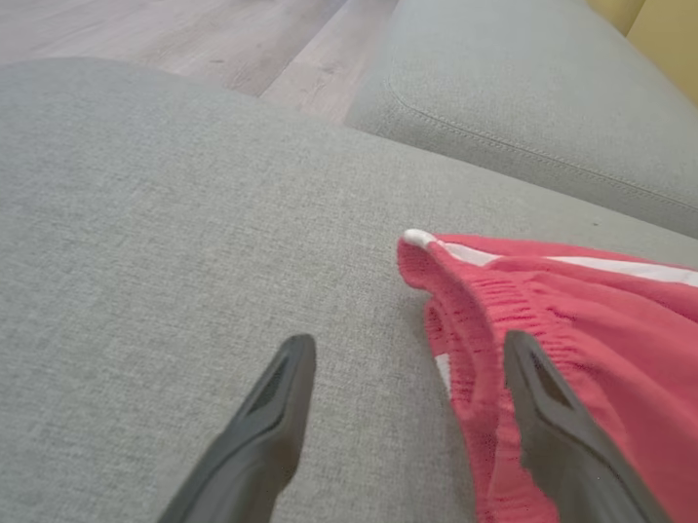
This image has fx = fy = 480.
Question: Any idea how far the point at (549, 202) is from the point at (522, 40)? Answer in inches.
Answer: 18.5 inches

Question: How far is the point at (356, 156) located from the point at (313, 520)? Answer in inches.
Answer: 8.8 inches

Question: Can you tell me whether the point at (569, 313) or the point at (522, 40) is closer to the camera?
Answer: The point at (569, 313)

Question: Depth reading at the point at (356, 156)? Answer in inches.
Answer: 11.9 inches

Question: Along the viewing direction, how far away is the point at (329, 44)? Answer in inches.
Answer: 63.1 inches

Question: With the point at (313, 520) as zero, what's the depth of the point at (549, 202)? Answer in inches.
Answer: 7.3 inches

